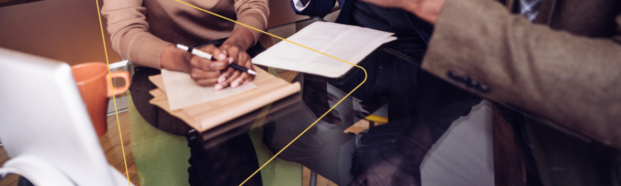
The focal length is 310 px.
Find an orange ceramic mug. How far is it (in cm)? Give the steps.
Position in the image: (97, 90)
Opposite edges: (94, 62), (102, 135)
Apparent size = sqrt((102 - 94)^2 + (135 - 62)^2) = 73 px
Real size ≈ 10.5 cm
Depth = focal length * real size / apparent size = 310 * 10.5 / 73 = 44.6 cm
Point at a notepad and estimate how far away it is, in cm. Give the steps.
Position in the image: (227, 103)
Opposite edges: (149, 102), (299, 90)
Apparent size = sqrt((299 - 149)^2 + (102 - 90)^2) = 150 px
Real size ≈ 23.0 cm
Depth = focal length * real size / apparent size = 310 * 23.0 / 150 = 47.5 cm
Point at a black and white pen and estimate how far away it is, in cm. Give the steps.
Position in the image: (212, 58)
Opposite edges: (174, 44), (256, 74)
Apparent size = sqrt((256 - 174)^2 + (74 - 44)^2) = 87 px
Real size ≈ 15.6 cm
Depth = focal length * real size / apparent size = 310 * 15.6 / 87 = 55.6 cm
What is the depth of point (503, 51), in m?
0.385
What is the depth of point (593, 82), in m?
0.356
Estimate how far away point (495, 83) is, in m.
0.397
